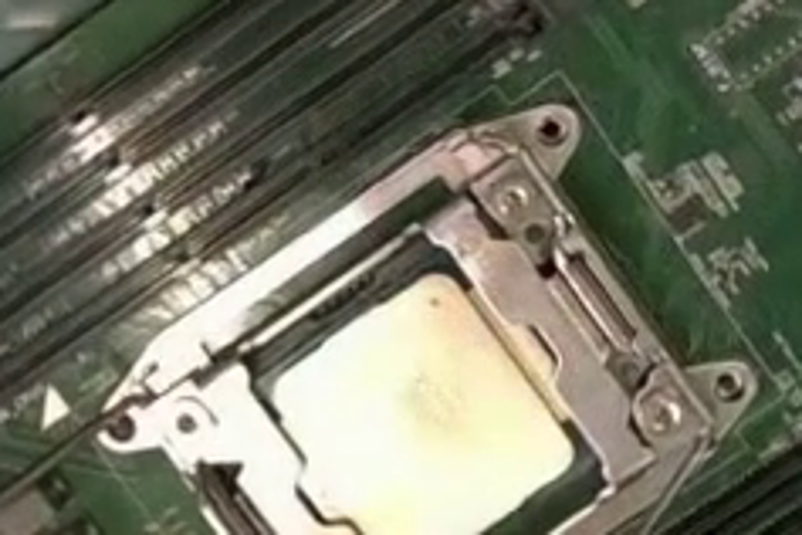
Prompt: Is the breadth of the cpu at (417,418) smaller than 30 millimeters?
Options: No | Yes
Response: No

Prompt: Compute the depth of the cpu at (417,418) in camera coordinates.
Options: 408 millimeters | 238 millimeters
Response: 238 millimeters

